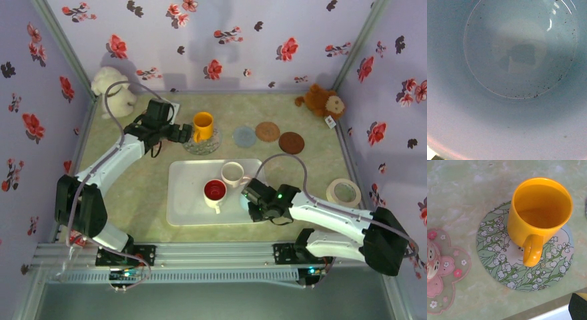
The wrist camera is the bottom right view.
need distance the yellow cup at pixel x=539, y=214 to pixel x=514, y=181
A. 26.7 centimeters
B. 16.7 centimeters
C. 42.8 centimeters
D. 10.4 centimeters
D.
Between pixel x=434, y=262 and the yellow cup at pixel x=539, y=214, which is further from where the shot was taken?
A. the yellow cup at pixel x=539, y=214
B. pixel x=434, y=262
A.
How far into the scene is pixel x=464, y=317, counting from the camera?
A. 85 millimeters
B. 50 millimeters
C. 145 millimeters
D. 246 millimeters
D.
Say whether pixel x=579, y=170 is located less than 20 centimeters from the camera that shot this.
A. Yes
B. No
B.
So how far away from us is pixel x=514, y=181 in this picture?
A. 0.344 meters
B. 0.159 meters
A.
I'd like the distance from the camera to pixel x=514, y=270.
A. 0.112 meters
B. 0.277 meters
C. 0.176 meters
B.
